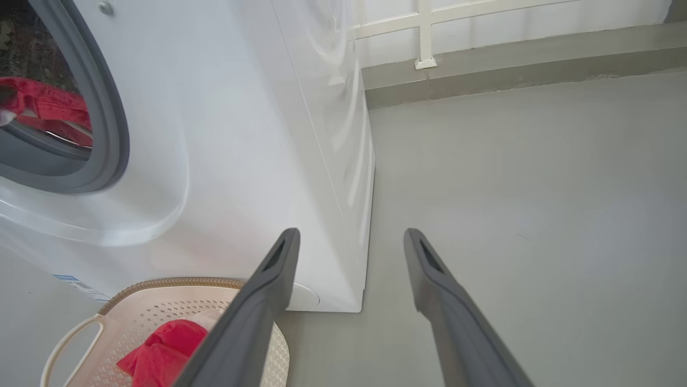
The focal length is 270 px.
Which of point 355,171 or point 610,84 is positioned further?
point 610,84

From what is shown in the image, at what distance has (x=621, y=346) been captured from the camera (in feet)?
1.037

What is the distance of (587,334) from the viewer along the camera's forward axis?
0.337 meters

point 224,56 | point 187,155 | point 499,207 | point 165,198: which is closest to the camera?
point 224,56

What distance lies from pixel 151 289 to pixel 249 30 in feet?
1.378

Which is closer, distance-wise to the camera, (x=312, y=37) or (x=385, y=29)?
(x=312, y=37)

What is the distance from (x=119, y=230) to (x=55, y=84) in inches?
7.70

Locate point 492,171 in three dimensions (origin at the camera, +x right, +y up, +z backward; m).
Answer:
(0.347, 0.046, -0.603)

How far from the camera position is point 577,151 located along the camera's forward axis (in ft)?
1.931

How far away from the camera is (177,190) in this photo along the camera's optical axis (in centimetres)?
27.5

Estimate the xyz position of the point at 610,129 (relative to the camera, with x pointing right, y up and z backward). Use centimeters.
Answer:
(65.1, 15.1, -61.4)

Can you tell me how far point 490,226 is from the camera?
19.68 inches

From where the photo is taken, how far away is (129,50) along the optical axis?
185mm

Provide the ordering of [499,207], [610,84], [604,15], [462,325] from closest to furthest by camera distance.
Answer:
[462,325], [499,207], [610,84], [604,15]

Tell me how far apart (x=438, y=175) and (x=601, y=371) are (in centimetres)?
43.2

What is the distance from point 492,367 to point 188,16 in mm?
207

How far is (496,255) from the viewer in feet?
1.483

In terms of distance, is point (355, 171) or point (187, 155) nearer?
point (187, 155)

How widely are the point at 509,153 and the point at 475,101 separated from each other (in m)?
0.295

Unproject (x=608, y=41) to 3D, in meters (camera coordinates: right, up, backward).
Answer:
(0.884, 0.498, -0.824)

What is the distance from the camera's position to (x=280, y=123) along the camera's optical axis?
193mm

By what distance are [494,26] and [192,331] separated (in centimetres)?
127.8

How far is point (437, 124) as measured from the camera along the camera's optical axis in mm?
804
